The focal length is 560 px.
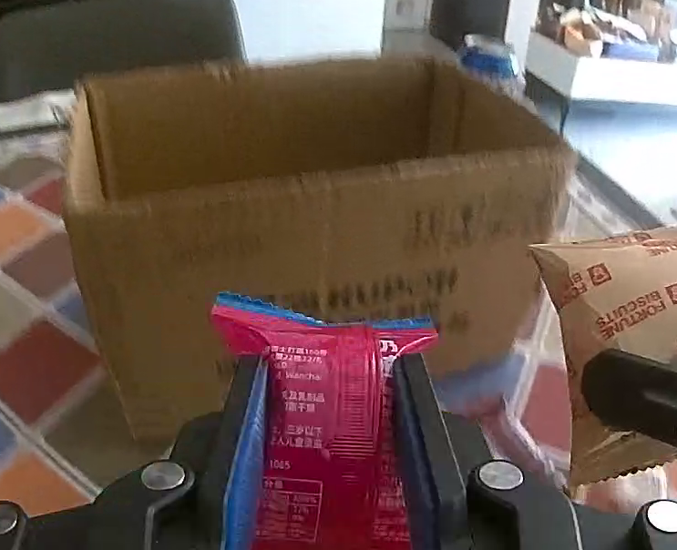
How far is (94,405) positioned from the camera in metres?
0.298

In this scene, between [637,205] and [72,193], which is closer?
[72,193]

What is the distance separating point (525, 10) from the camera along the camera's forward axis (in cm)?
245.8

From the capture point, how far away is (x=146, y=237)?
0.195m

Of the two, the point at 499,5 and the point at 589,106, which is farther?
the point at 499,5

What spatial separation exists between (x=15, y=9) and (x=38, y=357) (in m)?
3.300

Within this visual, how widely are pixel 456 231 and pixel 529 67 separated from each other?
2.591 m

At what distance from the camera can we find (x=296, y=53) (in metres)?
1.476

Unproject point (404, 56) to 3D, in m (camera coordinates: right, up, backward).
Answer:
(0.043, 0.140, -0.338)

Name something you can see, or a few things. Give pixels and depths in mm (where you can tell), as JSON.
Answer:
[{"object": "pink snack packet", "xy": [327, 458], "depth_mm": 114}, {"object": "open cardboard box", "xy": [318, 194], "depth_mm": 207}, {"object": "gold bag", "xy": [637, 331]}]

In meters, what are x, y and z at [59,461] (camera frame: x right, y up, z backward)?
(-0.150, -0.104, -0.267)

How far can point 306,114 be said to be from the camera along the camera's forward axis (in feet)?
1.116

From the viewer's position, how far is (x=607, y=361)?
137 millimetres

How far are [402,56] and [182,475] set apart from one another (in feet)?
1.034

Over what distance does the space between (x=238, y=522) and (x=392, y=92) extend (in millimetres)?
315

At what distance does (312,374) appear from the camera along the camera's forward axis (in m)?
0.117

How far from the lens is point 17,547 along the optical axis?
0.209 ft
